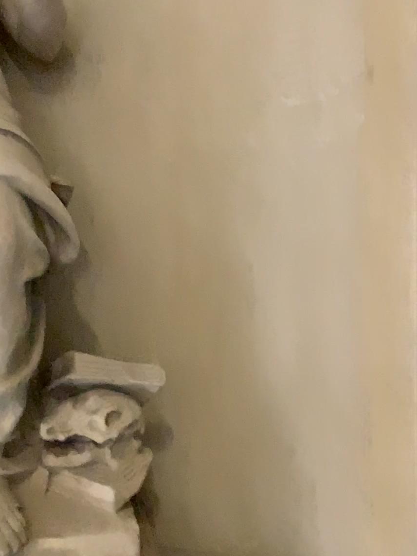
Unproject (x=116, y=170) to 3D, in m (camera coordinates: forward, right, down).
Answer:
(3.44, -0.40, -0.47)

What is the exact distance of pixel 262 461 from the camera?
10.4 feet

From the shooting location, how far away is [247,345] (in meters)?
3.22

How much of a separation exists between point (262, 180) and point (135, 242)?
64 centimetres

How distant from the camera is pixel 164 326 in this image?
11.1ft

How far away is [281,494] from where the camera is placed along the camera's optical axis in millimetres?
3120

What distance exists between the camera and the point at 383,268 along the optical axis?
2716 mm

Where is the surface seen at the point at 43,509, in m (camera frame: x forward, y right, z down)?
(2.61, -0.56, 0.79)

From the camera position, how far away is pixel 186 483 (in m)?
3.38

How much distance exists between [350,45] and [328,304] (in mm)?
903

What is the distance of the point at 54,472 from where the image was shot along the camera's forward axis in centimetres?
271

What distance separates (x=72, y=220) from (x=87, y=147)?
0.32 metres

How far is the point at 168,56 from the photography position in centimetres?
337

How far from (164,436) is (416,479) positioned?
1.03m

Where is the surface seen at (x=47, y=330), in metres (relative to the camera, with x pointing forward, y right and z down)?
(3.04, -0.63, 0.20)

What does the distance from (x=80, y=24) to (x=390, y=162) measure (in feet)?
5.16

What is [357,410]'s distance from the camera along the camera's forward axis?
273cm
